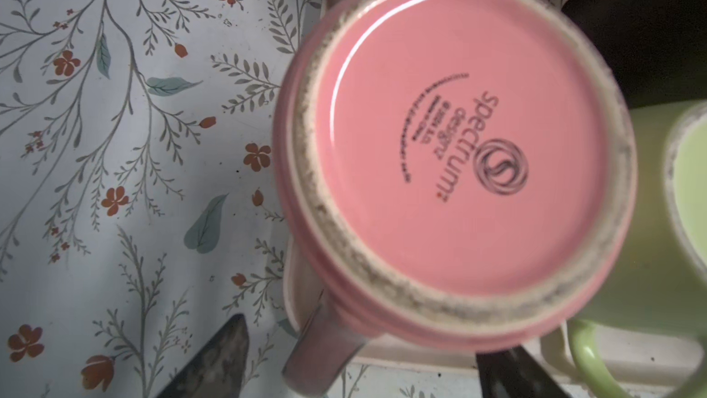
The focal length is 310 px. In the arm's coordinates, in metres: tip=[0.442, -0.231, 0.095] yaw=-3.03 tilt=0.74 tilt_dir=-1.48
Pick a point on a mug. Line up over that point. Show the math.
Mug: at (702, 276)
Spot straight below the gripper: (358, 292)
Offset right in the image ≈ 0.086 m
Offset up in the image ≈ 0.016 m
Image right, in the arm's axes = (cos(yaw), sin(yaw)) = (cos(-3.03), sin(-3.03)) = (-0.994, -0.111)
Image up, in the arm's axes = (-sin(yaw), cos(yaw)) = (0.111, -0.994)
Move = offset right · image right + offset up · image up = 0.086 · (-0.994, -0.111) + 0.016 · (0.111, -0.994) = (-0.084, -0.025) m
Goal = tip + move = (0.442, -0.231) + (-0.084, -0.025) = (0.358, -0.256) m
Distance to move = √((-0.084)² + (-0.025)²) = 0.088 m
Lined up already (within 0.02 m)? 0.088 ≥ 0.02, so no
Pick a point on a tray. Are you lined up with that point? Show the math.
Tray: at (650, 362)
Spot straight below the gripper: (358, 292)
Offset right in the image ≈ 0.160 m
Offset up in the image ≈ -0.035 m
Image right, in the arm's axes = (cos(yaw), sin(yaw)) = (cos(-3.03), sin(-3.03)) = (-0.994, -0.111)
Image up, in the arm's axes = (-sin(yaw), cos(yaw)) = (0.111, -0.994)
Move = offset right · image right + offset up · image up = 0.160 · (-0.994, -0.111) + (-0.035) · (0.111, -0.994) = (-0.163, 0.017) m
Goal = tip + move = (0.442, -0.231) + (-0.163, 0.017) = (0.279, -0.214) m
Distance to move = √((-0.163)² + 0.017²) = 0.164 m
Lined up (within 0.02 m)? 0.164 ≥ 0.02, so no
